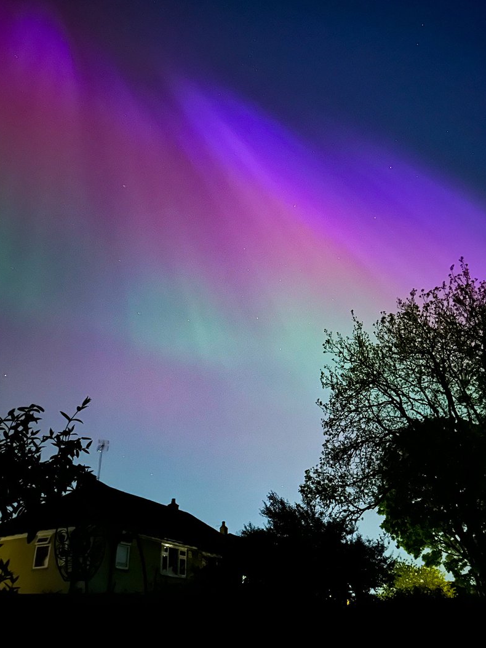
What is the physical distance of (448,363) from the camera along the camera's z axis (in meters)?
27.6

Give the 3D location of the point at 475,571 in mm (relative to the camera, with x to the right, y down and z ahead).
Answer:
(16304, 17343, 32701)

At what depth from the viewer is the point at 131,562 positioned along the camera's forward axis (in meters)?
30.3

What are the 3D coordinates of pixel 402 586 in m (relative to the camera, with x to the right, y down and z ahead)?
(21.61, 35.52, 63.12)

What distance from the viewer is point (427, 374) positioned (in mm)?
28319

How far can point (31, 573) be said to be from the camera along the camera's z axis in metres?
29.1

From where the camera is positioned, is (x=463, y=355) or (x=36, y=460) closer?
(x=36, y=460)

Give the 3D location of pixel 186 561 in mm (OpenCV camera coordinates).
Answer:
(-4155, 17516, 34319)

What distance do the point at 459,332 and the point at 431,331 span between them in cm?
162

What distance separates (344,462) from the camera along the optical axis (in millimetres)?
28650

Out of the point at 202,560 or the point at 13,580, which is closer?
the point at 13,580

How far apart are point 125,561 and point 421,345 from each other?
2325 centimetres

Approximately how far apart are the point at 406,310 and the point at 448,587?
3038 cm

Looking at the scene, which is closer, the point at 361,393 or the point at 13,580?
the point at 13,580

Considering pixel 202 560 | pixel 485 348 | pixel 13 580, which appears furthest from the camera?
pixel 202 560

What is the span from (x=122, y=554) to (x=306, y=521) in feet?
39.8

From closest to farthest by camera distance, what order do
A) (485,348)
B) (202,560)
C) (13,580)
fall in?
(13,580) < (485,348) < (202,560)

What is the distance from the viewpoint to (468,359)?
26.9m

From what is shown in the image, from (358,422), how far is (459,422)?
18.6 ft

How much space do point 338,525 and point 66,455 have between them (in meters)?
23.3

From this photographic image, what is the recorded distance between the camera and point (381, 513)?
38018mm

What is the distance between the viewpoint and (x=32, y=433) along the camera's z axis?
8449mm

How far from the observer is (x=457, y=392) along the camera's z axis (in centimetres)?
2781
